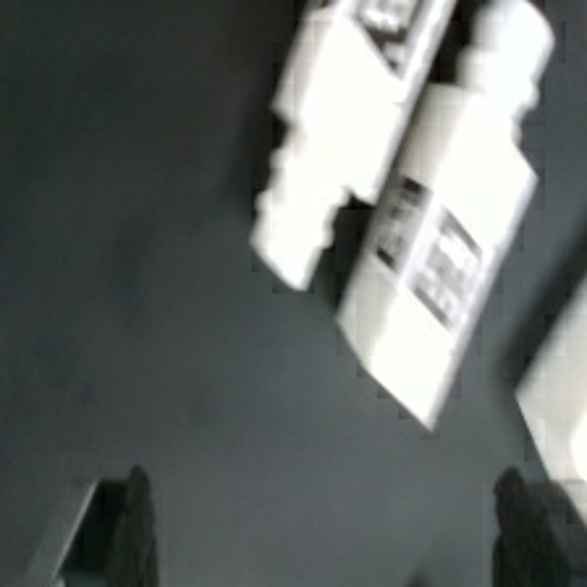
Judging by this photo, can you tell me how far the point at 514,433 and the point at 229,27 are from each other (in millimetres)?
171

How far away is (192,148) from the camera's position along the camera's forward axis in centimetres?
14.5

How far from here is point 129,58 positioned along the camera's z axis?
13.6cm

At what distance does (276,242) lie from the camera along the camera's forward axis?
0.133m

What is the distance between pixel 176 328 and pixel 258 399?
0.036 metres

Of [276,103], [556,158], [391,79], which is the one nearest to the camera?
[391,79]

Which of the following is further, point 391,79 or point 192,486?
point 192,486

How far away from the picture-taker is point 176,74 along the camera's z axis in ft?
0.460

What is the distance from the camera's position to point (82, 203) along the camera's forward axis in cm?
14.0

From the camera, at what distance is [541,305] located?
19.6 cm

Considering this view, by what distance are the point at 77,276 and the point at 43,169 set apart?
0.87 inches

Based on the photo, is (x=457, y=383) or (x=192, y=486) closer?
(x=192, y=486)

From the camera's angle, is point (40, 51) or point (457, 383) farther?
point (457, 383)

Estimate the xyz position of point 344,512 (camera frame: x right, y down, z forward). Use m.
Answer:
(0.021, 0.057, 0.187)

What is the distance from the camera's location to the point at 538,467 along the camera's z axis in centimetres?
21.3

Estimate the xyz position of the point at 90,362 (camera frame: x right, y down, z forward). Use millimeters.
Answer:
(-74, 15, 149)

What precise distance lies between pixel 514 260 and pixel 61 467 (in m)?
0.193

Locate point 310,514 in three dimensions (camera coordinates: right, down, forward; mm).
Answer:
(6, 56, 183)

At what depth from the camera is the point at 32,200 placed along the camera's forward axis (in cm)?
13.6

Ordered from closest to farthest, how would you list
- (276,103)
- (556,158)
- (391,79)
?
(391,79) → (276,103) → (556,158)

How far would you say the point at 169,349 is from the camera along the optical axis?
6.10 inches

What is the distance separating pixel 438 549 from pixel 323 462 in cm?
7.0
